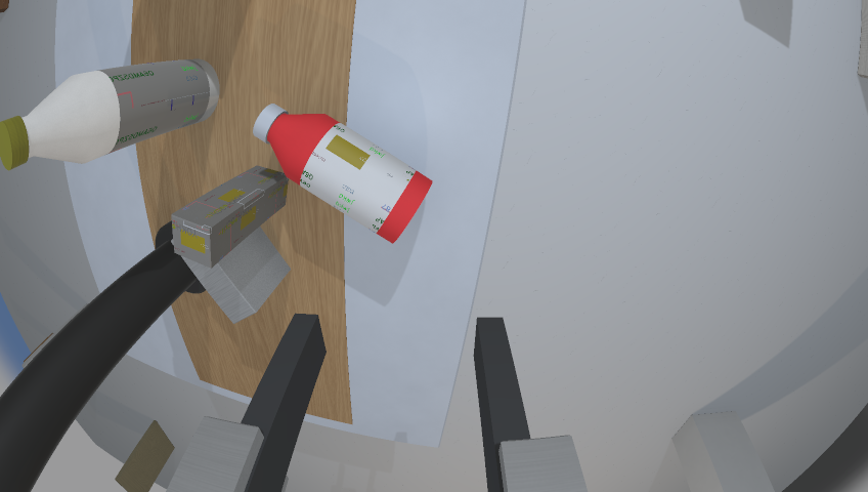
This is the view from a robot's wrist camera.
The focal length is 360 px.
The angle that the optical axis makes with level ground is 63 deg.
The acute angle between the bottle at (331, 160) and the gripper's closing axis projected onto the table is 33 deg.
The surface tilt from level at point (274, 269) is 90 deg.
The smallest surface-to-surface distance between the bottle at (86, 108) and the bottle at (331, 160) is 6.9 cm.
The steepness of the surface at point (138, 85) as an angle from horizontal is 90 deg.
